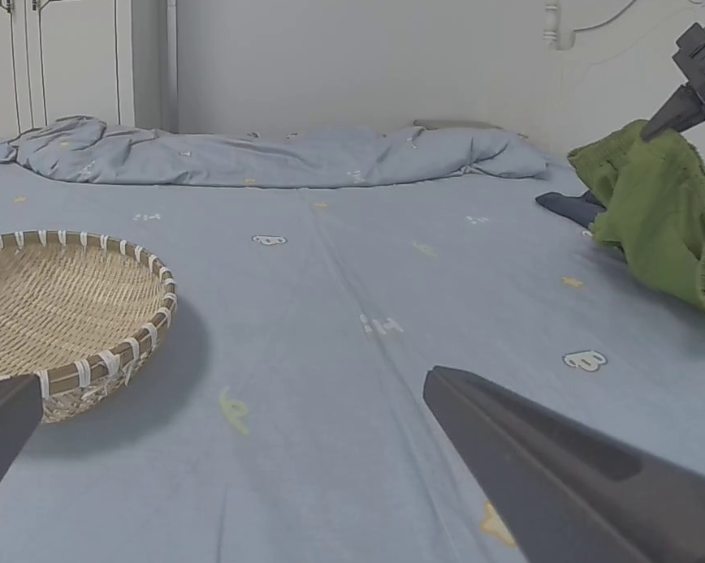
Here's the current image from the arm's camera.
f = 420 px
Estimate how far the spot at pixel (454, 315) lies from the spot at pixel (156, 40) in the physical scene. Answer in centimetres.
about 163.0 centimetres

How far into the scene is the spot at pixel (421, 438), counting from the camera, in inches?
about 13.9 inches

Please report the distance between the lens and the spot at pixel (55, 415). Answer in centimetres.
about 24.3 centimetres

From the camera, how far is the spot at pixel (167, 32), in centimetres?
about 146.7 centimetres

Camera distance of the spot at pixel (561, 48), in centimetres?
about 137.7 centimetres

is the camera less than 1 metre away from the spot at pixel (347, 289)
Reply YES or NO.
YES

